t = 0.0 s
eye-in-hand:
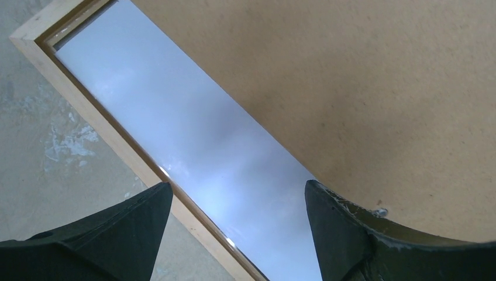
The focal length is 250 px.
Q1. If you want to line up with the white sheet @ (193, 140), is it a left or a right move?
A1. left

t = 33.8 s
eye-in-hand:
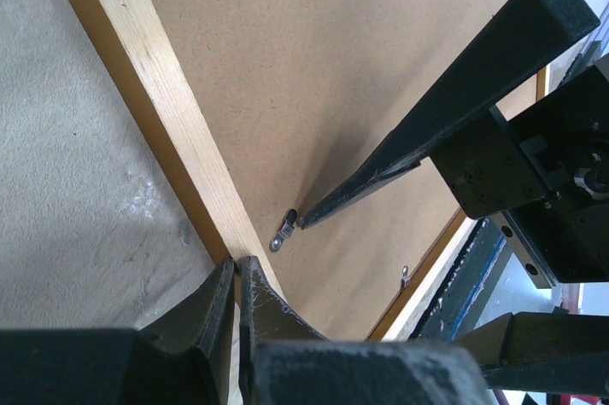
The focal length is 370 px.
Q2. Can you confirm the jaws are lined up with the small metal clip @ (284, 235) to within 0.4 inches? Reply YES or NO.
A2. NO

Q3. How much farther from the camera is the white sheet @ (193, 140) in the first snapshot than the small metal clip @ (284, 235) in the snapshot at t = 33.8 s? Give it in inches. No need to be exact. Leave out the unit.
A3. 3

